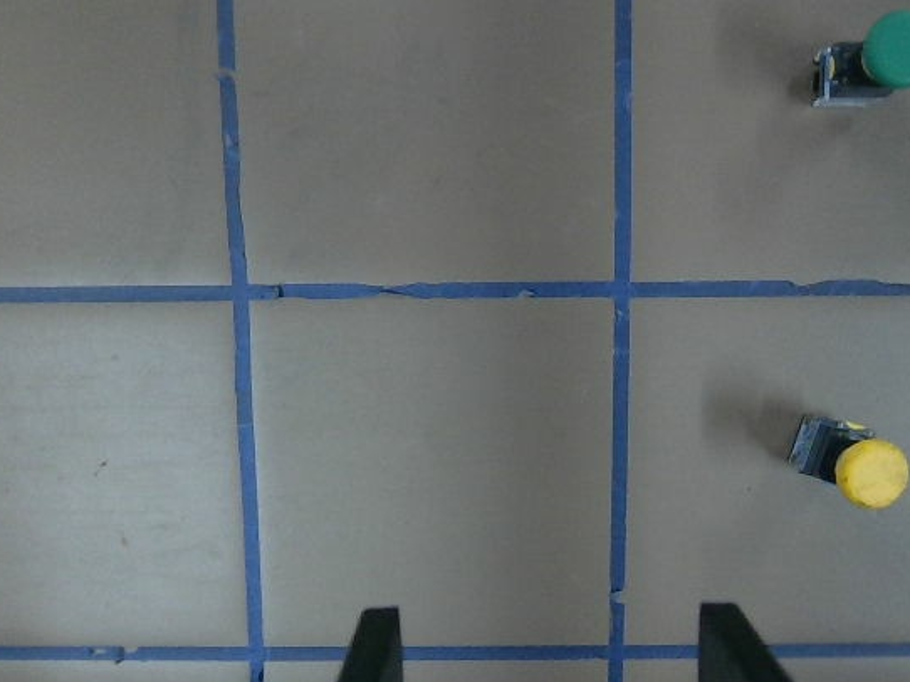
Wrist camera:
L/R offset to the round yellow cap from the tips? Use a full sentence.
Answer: The lateral shift required before the jaws line up with the round yellow cap is 0.194 meters right.
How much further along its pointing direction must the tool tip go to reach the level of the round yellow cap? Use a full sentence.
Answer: The axial distance from the jaws to the round yellow cap is 0.260 meters.
